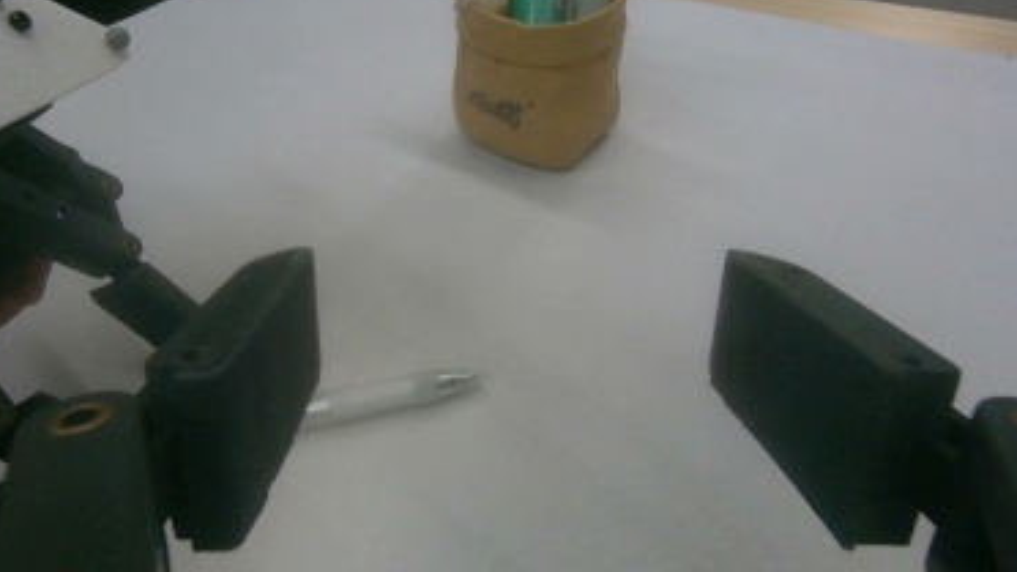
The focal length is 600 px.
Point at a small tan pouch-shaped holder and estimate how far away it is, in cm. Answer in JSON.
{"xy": [537, 72], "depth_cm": 26.3}
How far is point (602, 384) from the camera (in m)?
0.211
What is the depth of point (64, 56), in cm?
15.0
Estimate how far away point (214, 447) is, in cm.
6.6
